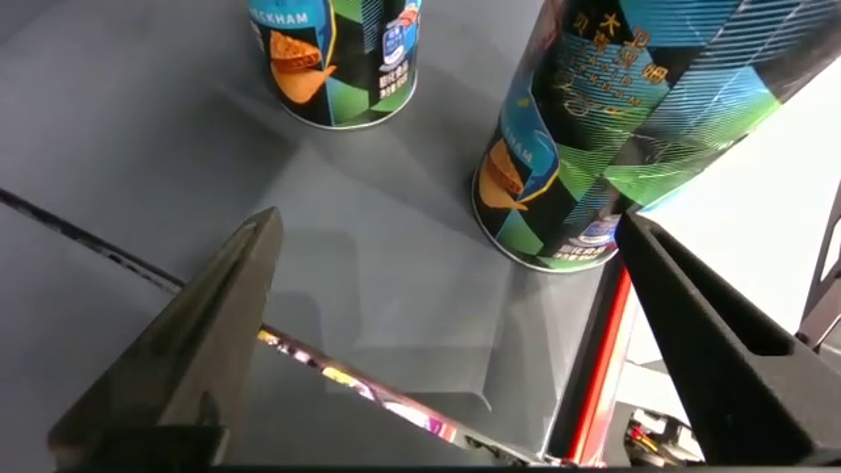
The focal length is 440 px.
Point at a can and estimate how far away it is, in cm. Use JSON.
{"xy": [337, 44], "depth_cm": 15.5}
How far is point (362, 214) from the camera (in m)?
0.176
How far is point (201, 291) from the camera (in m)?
0.091
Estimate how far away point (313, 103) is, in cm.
18.1
